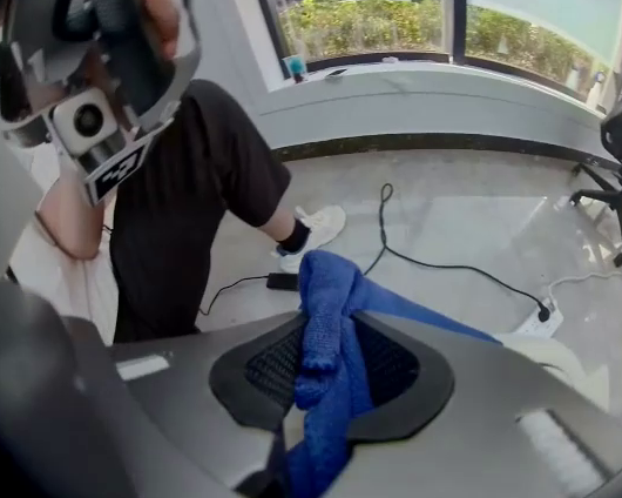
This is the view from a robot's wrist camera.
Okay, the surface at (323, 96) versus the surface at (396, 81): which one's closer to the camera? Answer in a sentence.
The surface at (396, 81) is closest.

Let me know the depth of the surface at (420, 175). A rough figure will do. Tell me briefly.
Roughly 622 mm from the viewpoint.

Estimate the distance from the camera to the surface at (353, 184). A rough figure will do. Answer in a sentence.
It's about 702 mm away.

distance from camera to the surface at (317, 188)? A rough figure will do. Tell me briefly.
Estimated at 756 mm.

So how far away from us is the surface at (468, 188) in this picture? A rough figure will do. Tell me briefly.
About 523 mm from the camera.

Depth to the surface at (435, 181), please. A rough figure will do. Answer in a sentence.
The camera is 587 mm from the surface at (435, 181).

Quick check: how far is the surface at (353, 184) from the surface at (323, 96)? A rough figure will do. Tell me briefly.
Best guess: 412 mm.

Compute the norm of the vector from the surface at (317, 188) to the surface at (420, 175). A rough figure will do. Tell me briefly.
459 mm or so.

